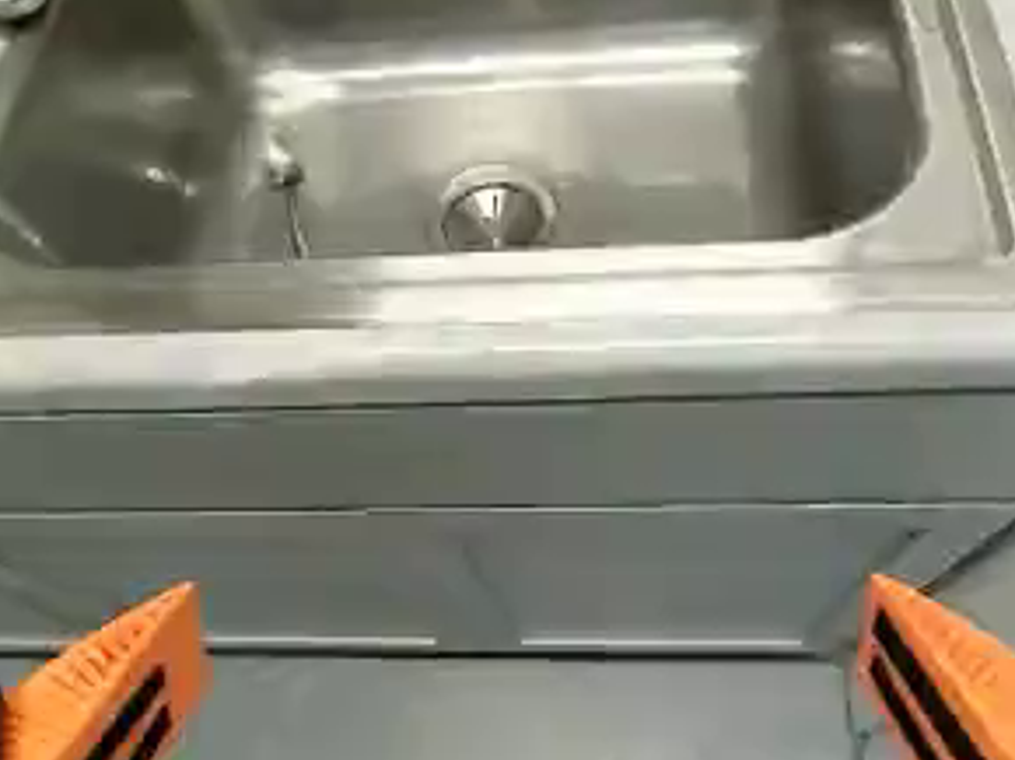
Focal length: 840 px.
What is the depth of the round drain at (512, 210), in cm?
72.7
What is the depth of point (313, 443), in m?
0.475
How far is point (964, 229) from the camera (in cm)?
40.2
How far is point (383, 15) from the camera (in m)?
0.752
